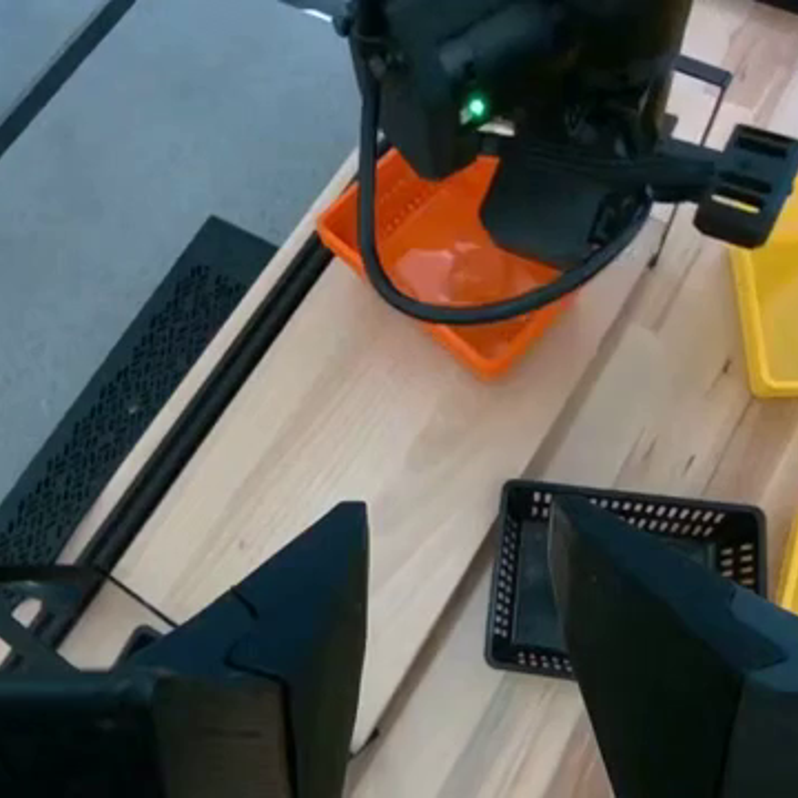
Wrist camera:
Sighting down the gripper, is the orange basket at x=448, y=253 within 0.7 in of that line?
No.
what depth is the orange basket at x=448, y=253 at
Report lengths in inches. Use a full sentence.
The orange basket at x=448, y=253 sits 20 in from the camera.
